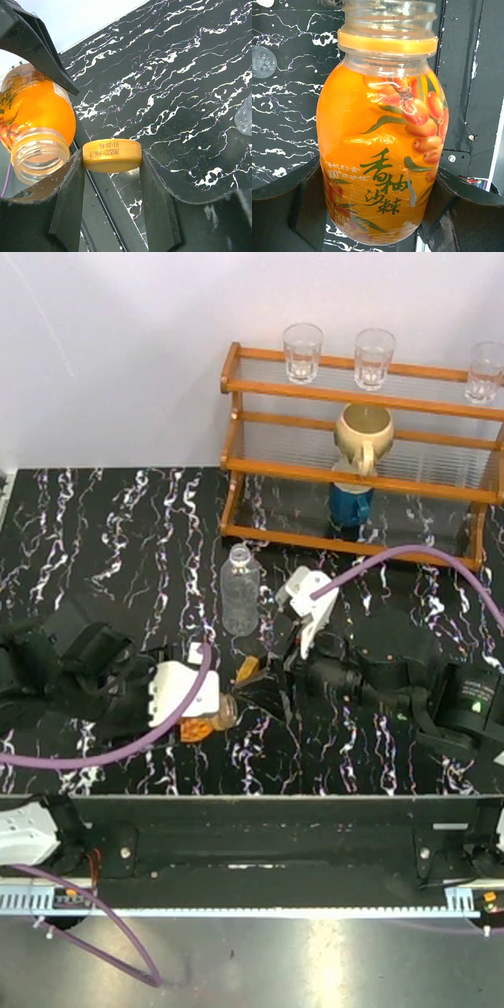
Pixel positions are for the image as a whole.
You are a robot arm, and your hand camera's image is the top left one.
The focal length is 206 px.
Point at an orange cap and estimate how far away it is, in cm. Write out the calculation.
Location: (112, 155)
Opposite edges: (82, 157), (141, 154)
Apparent size = √((141 - 82)² + (157 - 154)²) = 59 px
Actual size ≈ 3.7 cm
Depth = focal length · actual size / apparent size = 206 · 3.7 / 59 = 12.9 cm
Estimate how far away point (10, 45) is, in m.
0.126
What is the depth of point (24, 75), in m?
0.181
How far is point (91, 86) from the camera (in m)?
0.569
